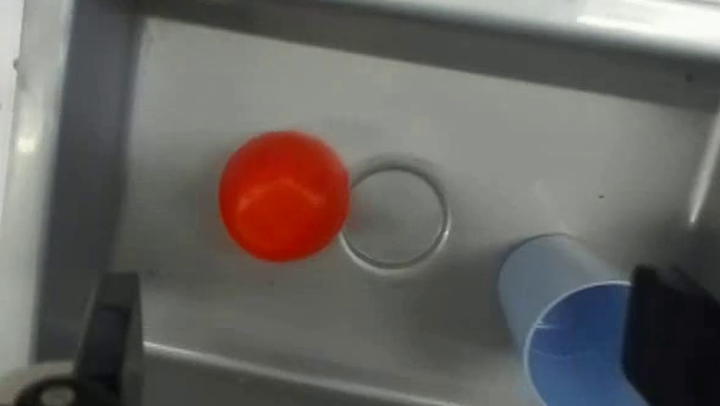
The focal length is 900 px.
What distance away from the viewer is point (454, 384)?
335 millimetres

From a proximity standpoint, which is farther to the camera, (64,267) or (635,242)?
(635,242)

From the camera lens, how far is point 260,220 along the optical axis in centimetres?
28.6

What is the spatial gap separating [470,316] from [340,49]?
107mm

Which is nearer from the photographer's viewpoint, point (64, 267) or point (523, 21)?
point (523, 21)

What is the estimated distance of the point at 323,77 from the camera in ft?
1.042

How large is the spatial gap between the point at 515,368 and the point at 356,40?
13.1cm

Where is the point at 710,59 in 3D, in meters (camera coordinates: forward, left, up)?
(0.263, -0.095, 0.040)

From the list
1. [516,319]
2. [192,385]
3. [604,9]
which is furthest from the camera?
[192,385]

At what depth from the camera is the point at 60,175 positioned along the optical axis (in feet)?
0.899

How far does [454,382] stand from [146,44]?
16.6 centimetres

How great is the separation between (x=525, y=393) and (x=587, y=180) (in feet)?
0.259

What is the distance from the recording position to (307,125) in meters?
0.321

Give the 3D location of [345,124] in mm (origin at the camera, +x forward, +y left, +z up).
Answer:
(321, 6, 28)

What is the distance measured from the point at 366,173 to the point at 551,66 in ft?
0.238

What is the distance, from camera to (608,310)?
273mm

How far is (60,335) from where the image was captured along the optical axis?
299mm

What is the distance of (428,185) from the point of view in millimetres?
327

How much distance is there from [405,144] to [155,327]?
4.54 inches

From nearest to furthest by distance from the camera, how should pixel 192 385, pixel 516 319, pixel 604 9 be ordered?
pixel 604 9 < pixel 516 319 < pixel 192 385

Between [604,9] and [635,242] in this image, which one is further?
[635,242]

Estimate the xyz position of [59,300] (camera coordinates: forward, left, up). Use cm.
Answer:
(29.3, 10.2, -3.3)

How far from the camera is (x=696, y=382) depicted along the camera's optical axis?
147 millimetres
